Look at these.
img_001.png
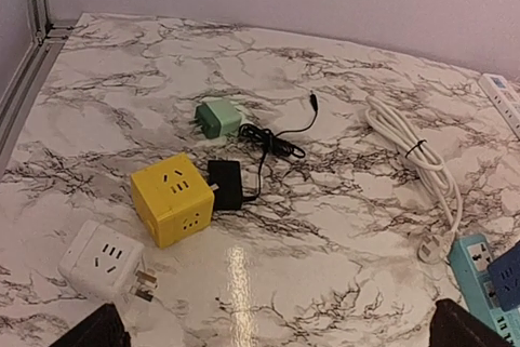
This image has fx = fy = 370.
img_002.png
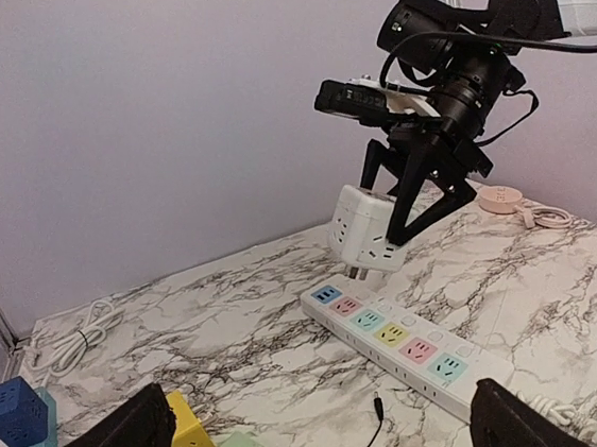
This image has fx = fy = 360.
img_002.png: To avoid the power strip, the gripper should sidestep left.
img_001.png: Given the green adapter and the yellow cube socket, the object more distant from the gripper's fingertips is the green adapter.
